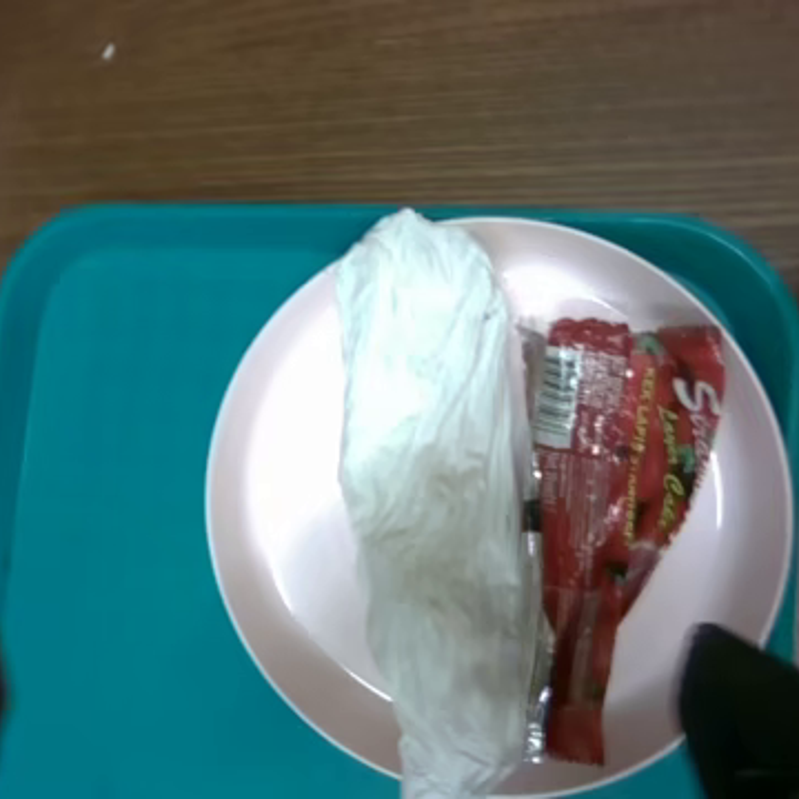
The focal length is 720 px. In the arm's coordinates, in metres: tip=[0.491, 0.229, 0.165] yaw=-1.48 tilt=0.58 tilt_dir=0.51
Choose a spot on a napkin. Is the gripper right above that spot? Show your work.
Napkin: at (427, 511)
Where the gripper would land: (452, 549)
Error right in the picture ≈ -0.008 m
Error up in the picture ≈ 0.012 m
Picture right, in the arm's axes = (cos(yaw), sin(yaw)) = (cos(-1.48), sin(-1.48)) = (0.091, -0.996)
Picture up, in the arm's axes = (-sin(yaw), cos(yaw)) = (0.996, 0.091)
Move = error right × picture right + error up × picture up = -0.008 × (0.091, -0.996) + 0.012 × (0.996, 0.091) = (0.011, 0.009) m
Target = tip + move = (0.491, 0.229) + (0.011, 0.009) = (0.502, 0.238) m
Length of the move = √(0.011² + 0.009²) = 0.014 m
Lined up (within 0.02 m)? 0.014 < 0.02, so yes
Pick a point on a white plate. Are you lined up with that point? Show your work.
White plate: at (278, 511)
Where the gripper would land: (452, 549)
Error right in the picture ≈ -0.063 m
Error up in the picture ≈ 0.010 m
Picture right, in the arm's axes = (cos(yaw), sin(yaw)) = (cos(-1.48), sin(-1.48)) = (0.091, -0.996)
Picture up, in the arm's axes = (-sin(yaw), cos(yaw)) = (0.996, 0.091)
Move = error right × picture right + error up × picture up = -0.063 × (0.091, -0.996) + 0.010 × (0.996, 0.091) = (0.004, 0.064) m
Target = tip + move = (0.491, 0.229) + (0.004, 0.064) = (0.495, 0.293) m
Length of the move = √(0.004² + 0.064²) = 0.064 m
Lined up (within 0.02 m)? 0.064 ≥ 0.02, so no
